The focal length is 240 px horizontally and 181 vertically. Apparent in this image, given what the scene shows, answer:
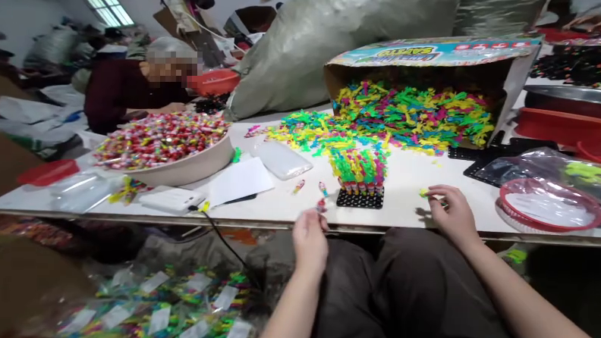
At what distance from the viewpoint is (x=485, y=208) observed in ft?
1.410

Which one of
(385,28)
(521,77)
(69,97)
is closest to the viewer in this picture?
(521,77)

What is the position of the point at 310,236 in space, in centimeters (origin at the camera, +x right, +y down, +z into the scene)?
(1.8, 13.6, 37.5)

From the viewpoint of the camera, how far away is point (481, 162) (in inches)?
20.71

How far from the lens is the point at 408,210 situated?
0.464m

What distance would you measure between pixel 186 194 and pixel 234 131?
0.441 metres

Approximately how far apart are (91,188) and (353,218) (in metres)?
0.771

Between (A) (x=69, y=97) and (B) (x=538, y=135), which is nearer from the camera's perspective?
(B) (x=538, y=135)

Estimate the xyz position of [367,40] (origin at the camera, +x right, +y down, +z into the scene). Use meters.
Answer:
(0.235, -0.603, 0.770)

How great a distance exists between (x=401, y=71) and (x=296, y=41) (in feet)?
1.233

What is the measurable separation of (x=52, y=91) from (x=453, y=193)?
354.0 centimetres

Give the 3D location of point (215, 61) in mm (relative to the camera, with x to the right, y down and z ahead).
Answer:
(-586, -1007, 1703)

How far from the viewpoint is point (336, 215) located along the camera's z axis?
0.491 meters

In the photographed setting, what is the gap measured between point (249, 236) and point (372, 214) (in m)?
0.806

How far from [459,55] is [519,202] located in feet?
1.446

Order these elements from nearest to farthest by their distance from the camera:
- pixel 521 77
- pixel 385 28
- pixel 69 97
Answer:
1. pixel 521 77
2. pixel 385 28
3. pixel 69 97

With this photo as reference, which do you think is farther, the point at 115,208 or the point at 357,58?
the point at 115,208

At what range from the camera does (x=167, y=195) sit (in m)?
0.658

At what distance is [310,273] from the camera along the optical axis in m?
0.351

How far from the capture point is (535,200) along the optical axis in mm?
382

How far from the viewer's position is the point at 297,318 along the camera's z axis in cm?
32.8

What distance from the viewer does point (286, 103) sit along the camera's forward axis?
3.203ft

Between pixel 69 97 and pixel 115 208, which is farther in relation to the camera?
pixel 69 97
